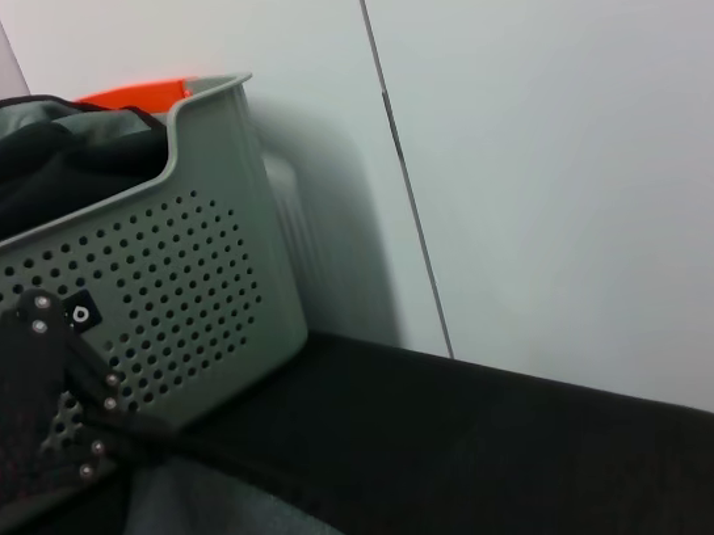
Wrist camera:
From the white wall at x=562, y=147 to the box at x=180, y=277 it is 23.7 centimeters.
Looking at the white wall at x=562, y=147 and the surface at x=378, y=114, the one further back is the surface at x=378, y=114.
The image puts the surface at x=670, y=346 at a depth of 47.0 centimeters.
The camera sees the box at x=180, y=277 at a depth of 48.4 centimeters.
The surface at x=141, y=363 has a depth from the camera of 47.5 centimeters.
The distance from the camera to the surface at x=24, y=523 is 46.0 centimeters.
